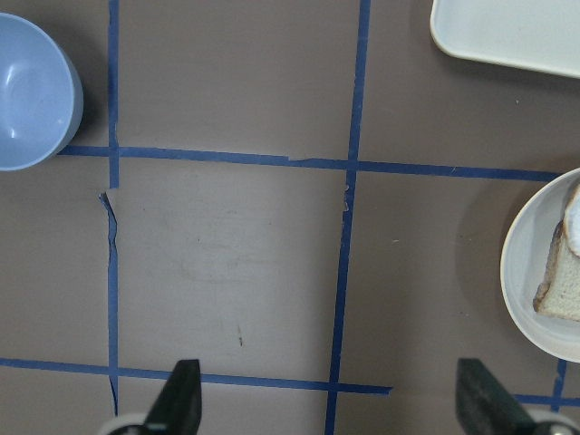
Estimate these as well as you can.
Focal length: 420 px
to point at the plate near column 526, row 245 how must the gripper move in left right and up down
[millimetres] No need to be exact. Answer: right by 220, up by 2
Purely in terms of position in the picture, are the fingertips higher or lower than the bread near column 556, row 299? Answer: lower
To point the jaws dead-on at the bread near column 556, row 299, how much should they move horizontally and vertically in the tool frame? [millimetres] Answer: right by 248, down by 51
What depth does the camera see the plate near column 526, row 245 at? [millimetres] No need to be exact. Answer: 420
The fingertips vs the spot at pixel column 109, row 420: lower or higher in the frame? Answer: higher
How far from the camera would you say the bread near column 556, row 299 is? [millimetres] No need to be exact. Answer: 415
